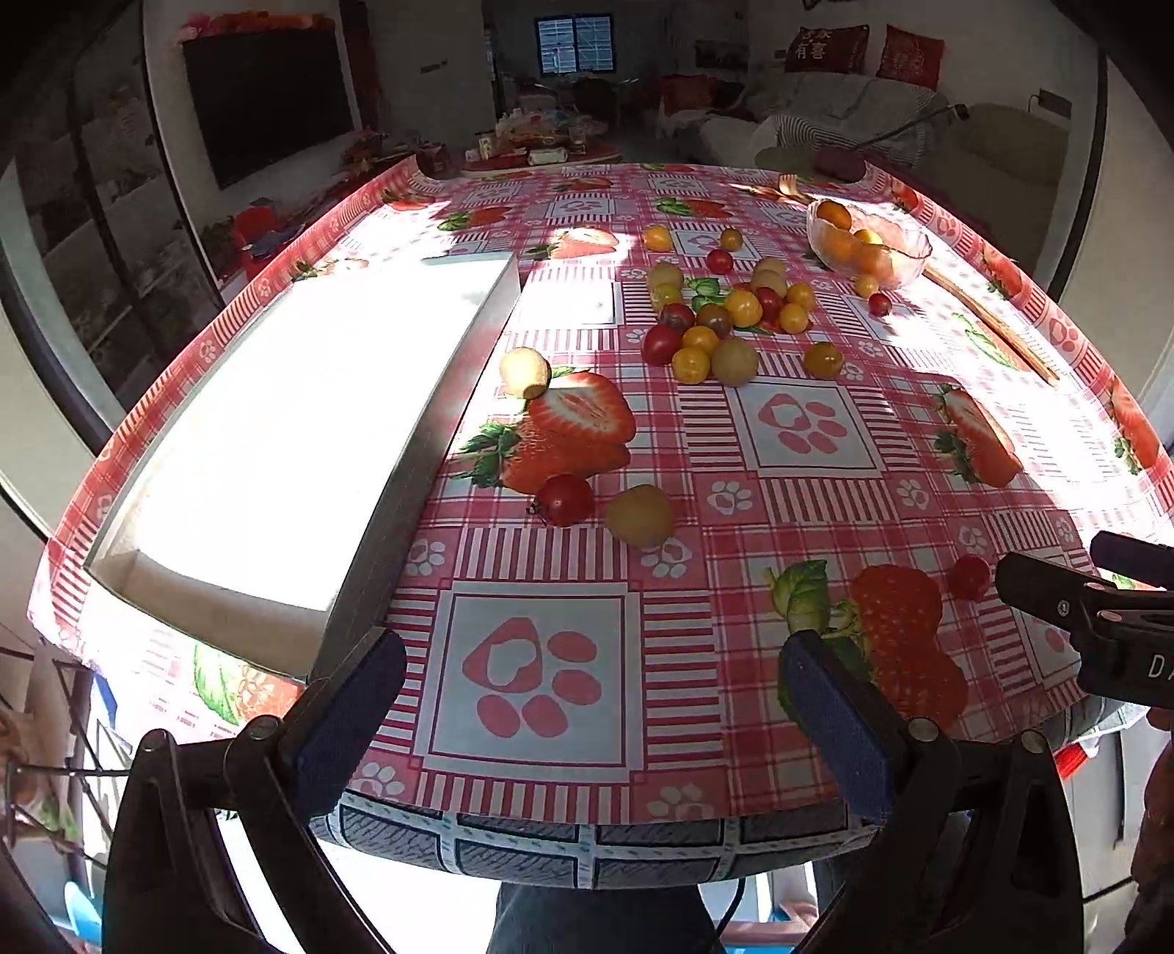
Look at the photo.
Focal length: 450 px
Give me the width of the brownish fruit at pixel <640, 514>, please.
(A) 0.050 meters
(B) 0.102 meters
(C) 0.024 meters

(C) 0.024 meters

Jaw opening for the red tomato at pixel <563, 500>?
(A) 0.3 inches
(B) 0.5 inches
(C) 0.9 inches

(C) 0.9 inches

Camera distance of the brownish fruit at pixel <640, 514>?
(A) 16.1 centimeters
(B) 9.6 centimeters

(A) 16.1 centimeters

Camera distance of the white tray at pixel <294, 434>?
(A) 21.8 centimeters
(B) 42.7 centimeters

(A) 21.8 centimeters

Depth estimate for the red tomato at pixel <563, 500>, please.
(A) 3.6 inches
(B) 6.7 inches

(B) 6.7 inches

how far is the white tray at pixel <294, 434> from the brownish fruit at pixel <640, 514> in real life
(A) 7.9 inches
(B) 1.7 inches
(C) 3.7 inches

(A) 7.9 inches

